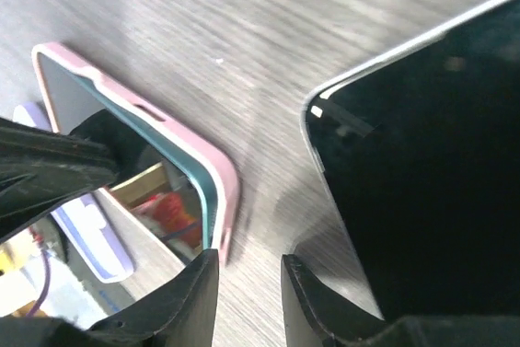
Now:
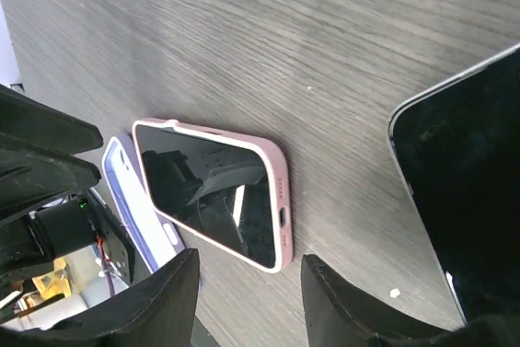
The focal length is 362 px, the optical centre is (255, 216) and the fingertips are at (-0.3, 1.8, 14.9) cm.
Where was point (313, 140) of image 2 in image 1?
[228, 123]
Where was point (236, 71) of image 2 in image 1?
[138, 35]
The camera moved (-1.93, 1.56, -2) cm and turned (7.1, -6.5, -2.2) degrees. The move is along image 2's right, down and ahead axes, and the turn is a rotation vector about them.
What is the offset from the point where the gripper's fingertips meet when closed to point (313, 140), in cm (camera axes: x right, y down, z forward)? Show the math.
Same point in image 1: (228, 123)
Lens distortion: small
Corrected for the turn = (228, 123) rotated by (-7.1, 6.5, 2.2) degrees = (272, 170)
Shift in x = 272 - 313 = -41 px
Pixels from centre = 272 - 255 = 17 px
Depth = (focal length × move right - pixels from centre × move ahead) / shift = (362 × (-1.93) - 17 × (-2)) / (-41) = (-698.66 - (-34)) / (-41) = -664.66 / (-41) = 16.2 cm
Right of the camera = (x - centre x) × depth / focal length = (313 - 255) × 16.2 / 362 = 2.6 cm
Down from the camera = (y - centre y) × depth / focal length = (140 - 216) × 16.2 / 362 = -3.4 cm
Offset = (right, down, depth) - fingertips = (2.6, -3.4, 16.2) - (-0.3, 1.8, 14.9) = (2.9, -5.2, 1.3) cm
If I closed now, would that point be between the fingertips? no
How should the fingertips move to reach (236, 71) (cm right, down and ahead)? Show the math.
Same point in image 1: (138, 35)
Lens distortion: small
Corrected for the turn = (138, 35) rotated by (-7.1, 6.5, 2.2) degrees = (192, 89)
Shift in x = 192 - 236 = -44 px
Pixels from centre = 192 - 255 = -63 px
Depth = (focal length × move right - pixels from centre × move ahead) / shift = (362 × (-1.93) - (-63) × (-2)) / (-44) = (-698.66 - 126) / (-44) = -824.66 / (-44) = 18.7 cm
Right of the camera = (x - centre x) × depth / focal length = (236 - 255) × 18.7 / 362 = -1.0 cm
Down from the camera = (y - centre y) × depth / focal length = (71 - 216) × 18.7 / 362 = -7.5 cm
Offset = (right, down, depth) - fingertips = (-1.0, -7.5, 18.7) - (-0.3, 1.8, 14.9) = (-0.7, -9.3, 3.8) cm
If I closed now, would that point be between the fingertips? no
